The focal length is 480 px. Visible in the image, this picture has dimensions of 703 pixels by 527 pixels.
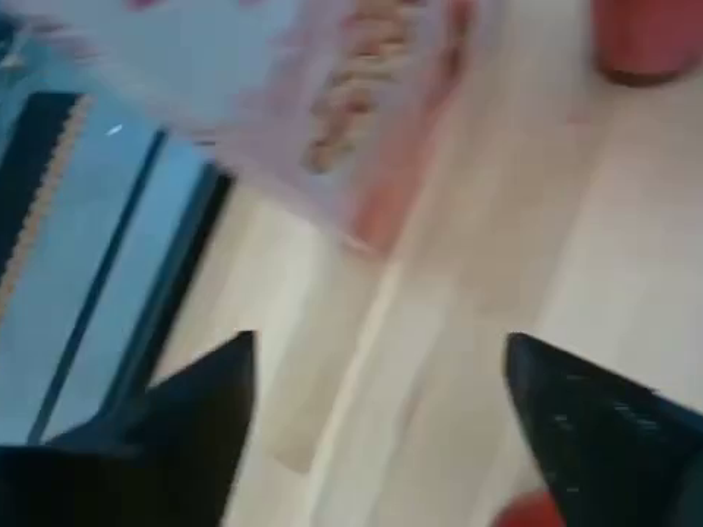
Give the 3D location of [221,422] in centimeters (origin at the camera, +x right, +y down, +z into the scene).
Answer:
(-2.2, 2.7, 7.9)

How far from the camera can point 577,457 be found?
0.080 metres

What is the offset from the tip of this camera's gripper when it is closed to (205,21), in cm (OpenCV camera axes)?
(-4.9, -9.1, 2.7)

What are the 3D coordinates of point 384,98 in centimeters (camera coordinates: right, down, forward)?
(1.6, -8.0, 23.2)

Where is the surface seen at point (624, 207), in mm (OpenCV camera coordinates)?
(142, -29, 250)

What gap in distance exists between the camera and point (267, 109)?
171 millimetres

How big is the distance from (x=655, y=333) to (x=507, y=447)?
0.091 meters

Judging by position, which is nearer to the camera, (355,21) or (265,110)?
(265,110)

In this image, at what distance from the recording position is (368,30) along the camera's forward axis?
0.666 feet

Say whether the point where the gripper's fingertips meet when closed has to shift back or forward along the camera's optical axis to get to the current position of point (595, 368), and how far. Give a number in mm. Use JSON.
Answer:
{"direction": "back", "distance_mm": 23}

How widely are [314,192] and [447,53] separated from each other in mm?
124

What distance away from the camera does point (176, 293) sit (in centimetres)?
35.0

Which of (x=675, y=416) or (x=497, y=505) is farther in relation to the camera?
(x=497, y=505)

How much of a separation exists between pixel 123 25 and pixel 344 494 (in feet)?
0.823

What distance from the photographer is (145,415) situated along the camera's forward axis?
0.064 meters

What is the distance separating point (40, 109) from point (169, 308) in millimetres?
2233

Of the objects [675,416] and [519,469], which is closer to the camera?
[675,416]

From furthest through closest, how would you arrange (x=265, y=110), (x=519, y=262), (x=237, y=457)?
(x=519, y=262)
(x=265, y=110)
(x=237, y=457)

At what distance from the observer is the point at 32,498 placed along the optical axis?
0.121 feet

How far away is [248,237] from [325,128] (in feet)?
0.530

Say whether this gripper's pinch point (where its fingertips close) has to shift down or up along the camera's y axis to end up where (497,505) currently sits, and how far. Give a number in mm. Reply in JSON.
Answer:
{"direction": "down", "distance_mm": 102}

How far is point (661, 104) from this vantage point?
0.840ft

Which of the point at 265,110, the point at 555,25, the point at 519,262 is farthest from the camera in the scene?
the point at 555,25

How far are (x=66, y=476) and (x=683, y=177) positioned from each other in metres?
0.286

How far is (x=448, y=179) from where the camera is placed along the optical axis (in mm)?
294

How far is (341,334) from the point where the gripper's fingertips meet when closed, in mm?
188

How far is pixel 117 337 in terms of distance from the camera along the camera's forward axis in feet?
1.154
